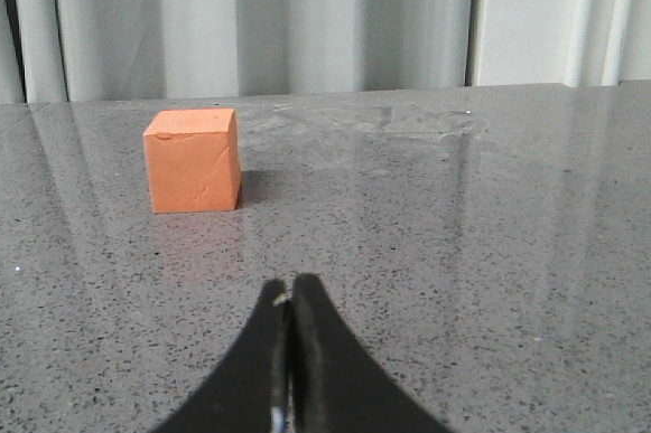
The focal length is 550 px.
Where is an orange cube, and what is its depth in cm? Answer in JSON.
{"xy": [192, 144], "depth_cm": 38.8}
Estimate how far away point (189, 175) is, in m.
0.395
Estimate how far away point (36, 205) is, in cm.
42.9
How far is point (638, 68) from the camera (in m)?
0.714
